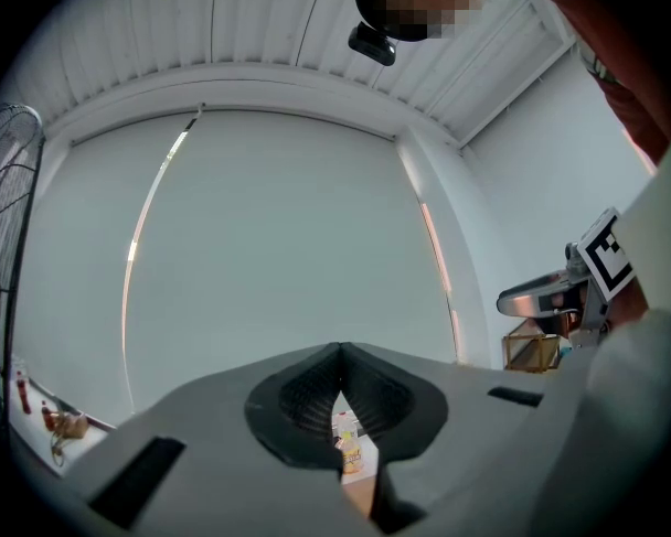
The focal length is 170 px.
Q: Is the spot at <191, 261> more distant from the camera than 100cm? (yes/no)
A: no
Q: depth of the spot at <392, 222>
Give it in cm. A rough figure will do. Tell me briefly.
A: The spot at <392, 222> sits about 99cm away.
Q: The spot at <331, 232> closer than 190cm to the lens? (yes/no)
A: yes
